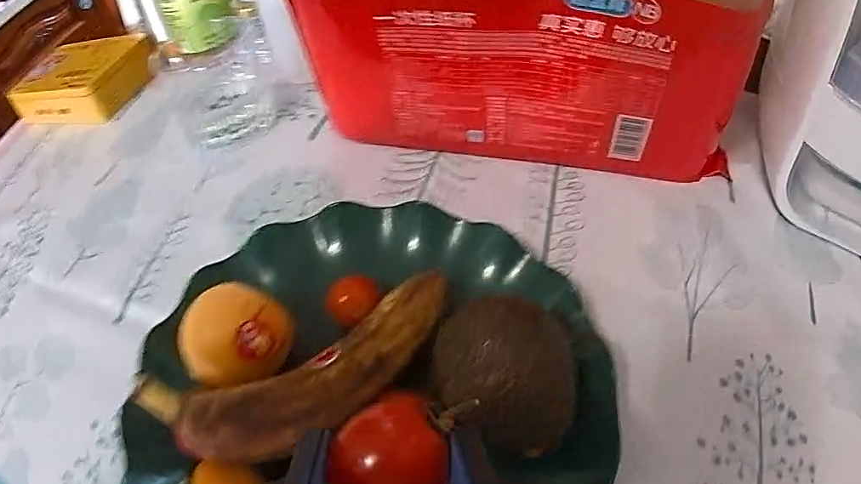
Query: If you put the small red tomato at pixel (388, 458) next to the avocado on a table, which would be longer?
Result: The avocado.
Query: To reach the avocado, which is stationary, would the small red tomato at pixel (388, 458) move closer to the camera or farther from the camera?
Result: Farther.
Query: is the small red tomato at pixel (388, 458) down or up from the avocado in the frame
Result: Down.
